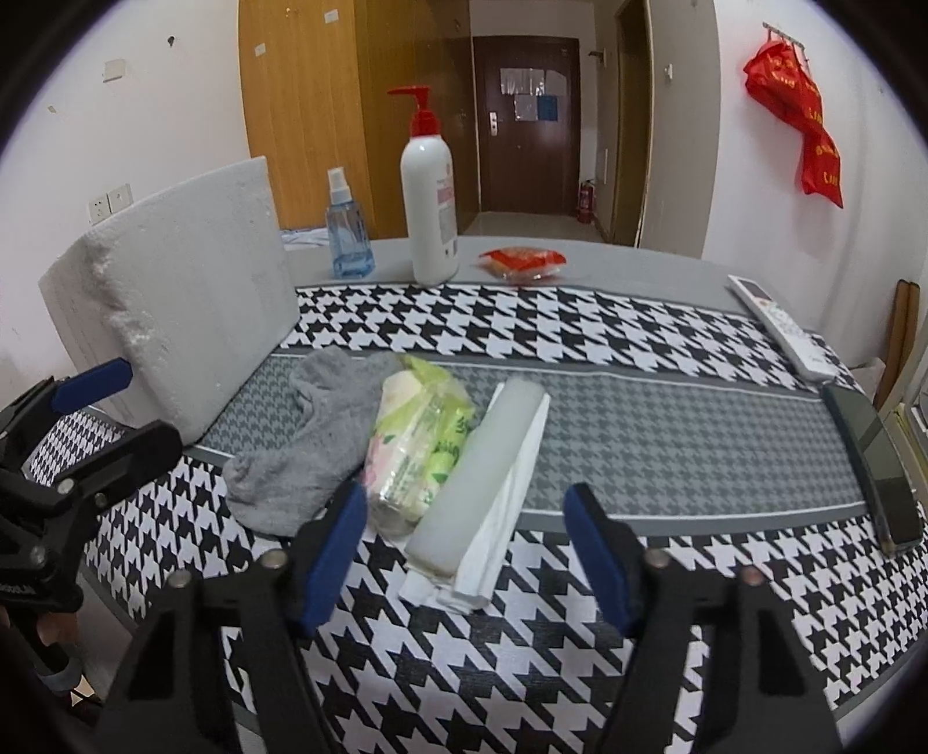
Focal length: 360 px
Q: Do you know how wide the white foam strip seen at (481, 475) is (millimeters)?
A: Roughly 22 mm.
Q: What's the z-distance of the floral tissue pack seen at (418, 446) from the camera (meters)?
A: 0.153 m from the camera.
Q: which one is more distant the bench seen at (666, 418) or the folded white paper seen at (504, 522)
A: That would be the bench.
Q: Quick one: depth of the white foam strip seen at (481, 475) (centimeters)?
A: It's roughly 14.9 cm from the lens.
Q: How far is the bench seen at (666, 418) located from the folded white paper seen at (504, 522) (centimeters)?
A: Roughly 12.4 cm.
